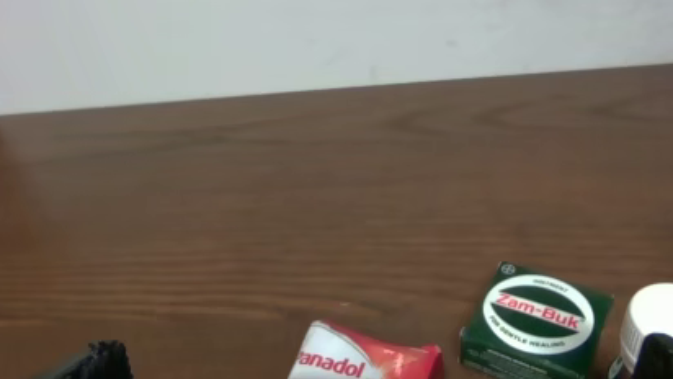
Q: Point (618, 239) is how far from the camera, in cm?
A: 34cm
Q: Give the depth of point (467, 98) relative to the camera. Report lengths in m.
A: 0.56m
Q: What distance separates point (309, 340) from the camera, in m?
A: 0.27m
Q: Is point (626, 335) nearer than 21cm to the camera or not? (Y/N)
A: Y
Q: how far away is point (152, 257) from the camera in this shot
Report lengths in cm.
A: 40cm
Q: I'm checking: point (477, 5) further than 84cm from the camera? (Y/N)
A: N
